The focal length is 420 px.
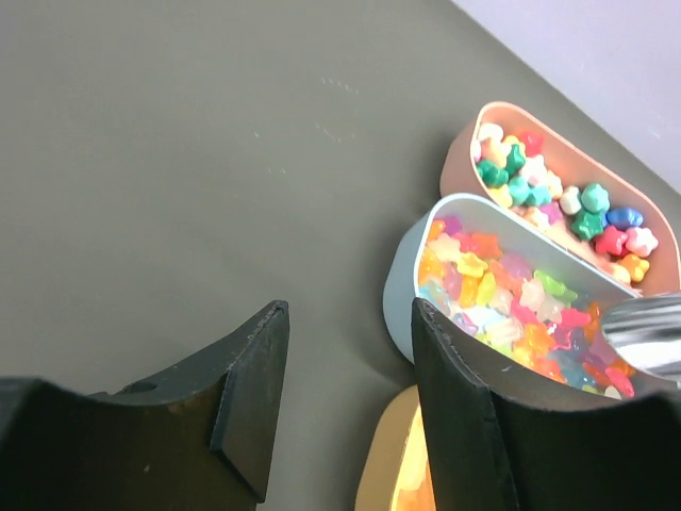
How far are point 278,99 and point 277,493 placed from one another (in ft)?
0.727

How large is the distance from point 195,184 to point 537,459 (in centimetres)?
20.7

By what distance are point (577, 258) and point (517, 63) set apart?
0.247m

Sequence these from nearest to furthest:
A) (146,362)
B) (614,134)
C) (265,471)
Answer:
1. (265,471)
2. (146,362)
3. (614,134)

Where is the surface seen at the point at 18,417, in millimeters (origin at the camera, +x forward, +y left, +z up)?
(34, 27, -14)

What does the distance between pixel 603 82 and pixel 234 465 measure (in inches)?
20.81

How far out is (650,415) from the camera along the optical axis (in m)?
0.035

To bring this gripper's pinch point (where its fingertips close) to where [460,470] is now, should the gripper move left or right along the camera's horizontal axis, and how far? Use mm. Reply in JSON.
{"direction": "right", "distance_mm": 22}

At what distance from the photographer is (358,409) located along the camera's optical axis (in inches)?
8.17

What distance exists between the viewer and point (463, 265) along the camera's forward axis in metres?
0.248

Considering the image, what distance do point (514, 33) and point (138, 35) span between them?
392 mm

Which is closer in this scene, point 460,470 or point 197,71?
point 460,470

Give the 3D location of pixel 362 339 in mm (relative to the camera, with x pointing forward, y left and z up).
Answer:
(224, -9, -45)

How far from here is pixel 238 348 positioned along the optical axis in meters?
0.097

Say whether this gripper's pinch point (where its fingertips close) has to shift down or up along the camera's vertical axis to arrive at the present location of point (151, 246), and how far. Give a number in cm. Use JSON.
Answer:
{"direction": "up", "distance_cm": 2.4}

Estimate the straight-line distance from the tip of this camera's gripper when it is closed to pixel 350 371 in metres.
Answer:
0.076

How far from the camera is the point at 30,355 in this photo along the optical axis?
0.163m

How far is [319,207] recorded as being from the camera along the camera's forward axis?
0.246 meters

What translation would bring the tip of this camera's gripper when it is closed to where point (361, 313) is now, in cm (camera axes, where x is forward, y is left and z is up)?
(8.0, -0.8, -1.2)

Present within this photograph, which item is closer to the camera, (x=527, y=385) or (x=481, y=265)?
(x=527, y=385)

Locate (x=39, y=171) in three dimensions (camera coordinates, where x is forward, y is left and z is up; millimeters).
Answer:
(191, 142, 39)

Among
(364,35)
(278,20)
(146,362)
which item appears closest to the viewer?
(146,362)

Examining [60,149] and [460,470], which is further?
[60,149]

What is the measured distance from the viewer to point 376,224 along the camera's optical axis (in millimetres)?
258

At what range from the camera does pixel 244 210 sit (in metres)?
0.225

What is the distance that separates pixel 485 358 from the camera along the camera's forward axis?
9.1cm

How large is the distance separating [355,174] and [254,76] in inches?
3.56
